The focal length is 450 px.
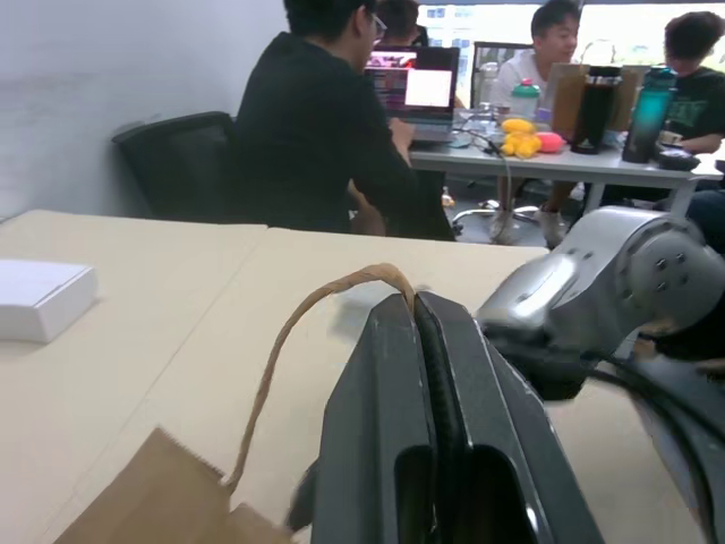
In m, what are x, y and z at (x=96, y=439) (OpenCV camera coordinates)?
(-0.204, 0.128, 0.344)

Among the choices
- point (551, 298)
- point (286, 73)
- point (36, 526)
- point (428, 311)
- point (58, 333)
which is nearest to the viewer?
point (428, 311)

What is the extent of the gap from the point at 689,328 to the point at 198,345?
1.325 ft

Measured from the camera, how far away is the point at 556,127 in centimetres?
121.6

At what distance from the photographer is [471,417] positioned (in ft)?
0.20

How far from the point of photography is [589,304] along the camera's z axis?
0.20m

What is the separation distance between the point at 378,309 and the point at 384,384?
0.02 metres

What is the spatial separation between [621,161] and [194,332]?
1.06 m

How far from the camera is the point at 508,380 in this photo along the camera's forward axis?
0.07 meters

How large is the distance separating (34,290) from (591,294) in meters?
0.51

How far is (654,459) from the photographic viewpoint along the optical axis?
321 mm

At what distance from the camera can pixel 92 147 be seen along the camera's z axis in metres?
0.97

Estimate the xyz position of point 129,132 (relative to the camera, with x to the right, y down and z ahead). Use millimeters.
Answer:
(-557, -346, 1072)

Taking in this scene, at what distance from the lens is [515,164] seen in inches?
42.92

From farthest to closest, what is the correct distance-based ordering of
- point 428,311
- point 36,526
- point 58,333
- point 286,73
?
point 286,73
point 58,333
point 36,526
point 428,311

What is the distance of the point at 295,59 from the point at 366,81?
14.9cm

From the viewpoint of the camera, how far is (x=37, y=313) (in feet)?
1.46

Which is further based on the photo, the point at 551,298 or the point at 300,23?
the point at 300,23

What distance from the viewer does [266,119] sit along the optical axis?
2.978ft

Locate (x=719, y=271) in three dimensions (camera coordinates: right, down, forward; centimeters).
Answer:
(18.4, -0.2, 22.5)

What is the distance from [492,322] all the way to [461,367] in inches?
5.57

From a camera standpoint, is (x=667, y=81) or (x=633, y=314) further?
(x=667, y=81)

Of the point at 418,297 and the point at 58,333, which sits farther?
the point at 58,333
